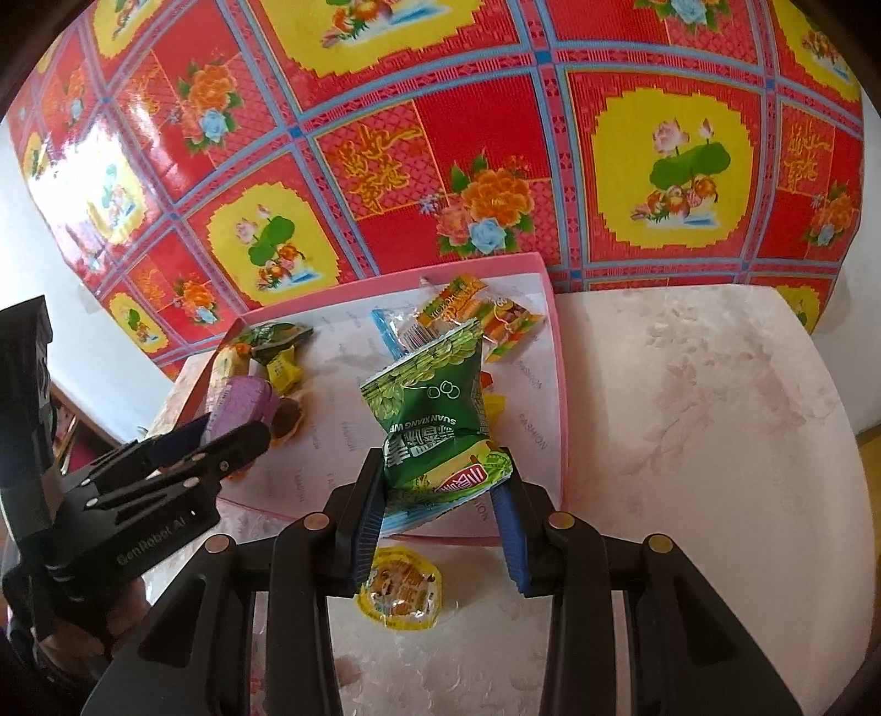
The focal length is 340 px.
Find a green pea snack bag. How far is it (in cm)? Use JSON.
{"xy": [441, 456], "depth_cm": 10.6}
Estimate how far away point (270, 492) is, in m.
0.18
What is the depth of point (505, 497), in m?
0.09
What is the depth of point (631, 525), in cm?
11.7
